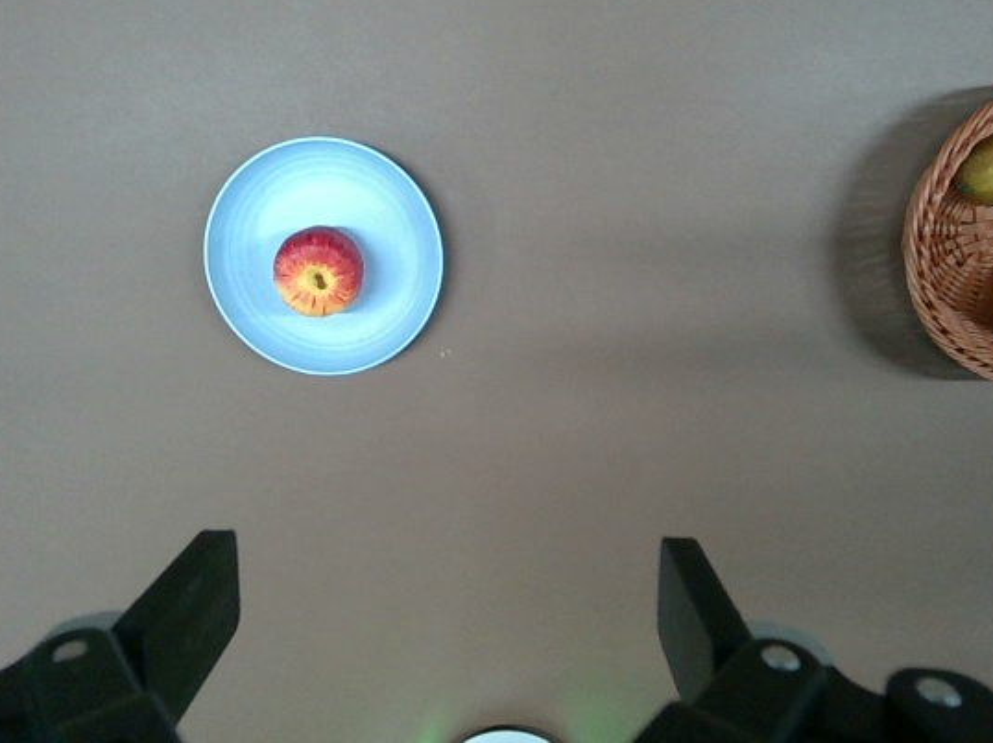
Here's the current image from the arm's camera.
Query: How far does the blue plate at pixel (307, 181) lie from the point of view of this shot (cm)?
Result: 59.7 centimeters.
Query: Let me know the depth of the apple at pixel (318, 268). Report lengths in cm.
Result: 55.2 centimeters.
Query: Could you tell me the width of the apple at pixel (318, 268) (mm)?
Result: 67 millimeters.
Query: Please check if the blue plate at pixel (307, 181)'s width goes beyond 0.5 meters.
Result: No.
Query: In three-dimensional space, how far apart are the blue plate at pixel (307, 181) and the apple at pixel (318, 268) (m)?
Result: 0.090 meters.
